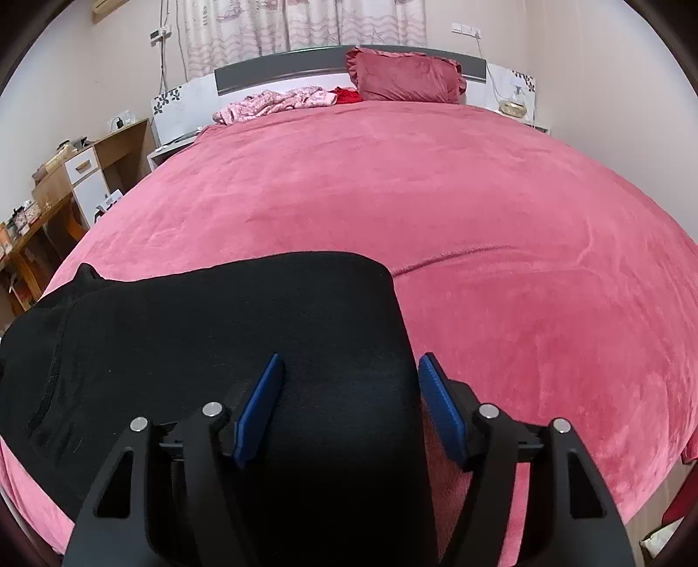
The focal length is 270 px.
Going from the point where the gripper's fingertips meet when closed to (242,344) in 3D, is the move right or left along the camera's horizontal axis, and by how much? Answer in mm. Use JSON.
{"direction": "left", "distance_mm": 55}

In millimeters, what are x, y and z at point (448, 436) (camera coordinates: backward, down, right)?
(-73, 45, 31)

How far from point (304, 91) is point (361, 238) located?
1.613m

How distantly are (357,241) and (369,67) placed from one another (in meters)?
1.672

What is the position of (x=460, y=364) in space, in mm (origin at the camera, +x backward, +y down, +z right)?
(-140, 40, 61)

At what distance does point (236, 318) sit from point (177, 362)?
0.043 metres

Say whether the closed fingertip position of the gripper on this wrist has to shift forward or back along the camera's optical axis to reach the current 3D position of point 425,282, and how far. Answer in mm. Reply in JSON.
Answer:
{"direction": "forward", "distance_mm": 58}

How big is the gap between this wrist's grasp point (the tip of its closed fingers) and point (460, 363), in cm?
6.2

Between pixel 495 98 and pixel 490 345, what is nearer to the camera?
pixel 490 345

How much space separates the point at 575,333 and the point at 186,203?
47.2 cm

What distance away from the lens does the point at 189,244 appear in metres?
0.246

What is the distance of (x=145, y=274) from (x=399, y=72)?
5.749 feet

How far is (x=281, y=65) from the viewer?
1.216 m

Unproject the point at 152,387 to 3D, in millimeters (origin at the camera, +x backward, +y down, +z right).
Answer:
(-111, 52, -108)

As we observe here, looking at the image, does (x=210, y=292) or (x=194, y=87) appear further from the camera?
(x=194, y=87)

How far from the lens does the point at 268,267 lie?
0.513ft

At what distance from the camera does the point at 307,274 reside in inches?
5.83

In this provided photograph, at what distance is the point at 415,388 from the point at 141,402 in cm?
14.3

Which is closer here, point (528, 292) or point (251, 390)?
point (251, 390)

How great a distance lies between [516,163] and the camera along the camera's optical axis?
15.86 inches

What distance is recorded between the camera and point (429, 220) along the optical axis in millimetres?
247

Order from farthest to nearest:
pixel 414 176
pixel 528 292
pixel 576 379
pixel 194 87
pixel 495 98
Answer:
1. pixel 495 98
2. pixel 194 87
3. pixel 414 176
4. pixel 528 292
5. pixel 576 379

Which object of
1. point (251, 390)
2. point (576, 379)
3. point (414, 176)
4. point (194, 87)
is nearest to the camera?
point (251, 390)

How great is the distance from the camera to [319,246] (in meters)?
0.223

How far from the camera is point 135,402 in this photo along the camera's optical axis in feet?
0.339

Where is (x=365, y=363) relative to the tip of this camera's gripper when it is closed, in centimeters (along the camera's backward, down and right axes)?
(1.4, -0.6, 0.5)

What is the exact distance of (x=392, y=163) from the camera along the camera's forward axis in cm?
36.4
